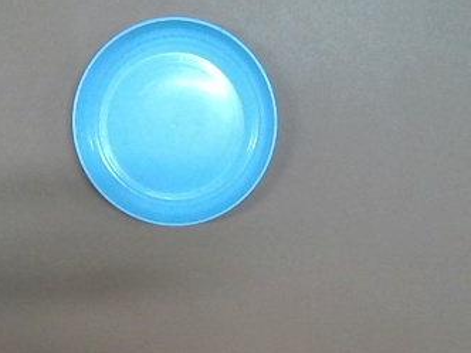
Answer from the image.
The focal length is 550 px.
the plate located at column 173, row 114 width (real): 19.7 cm
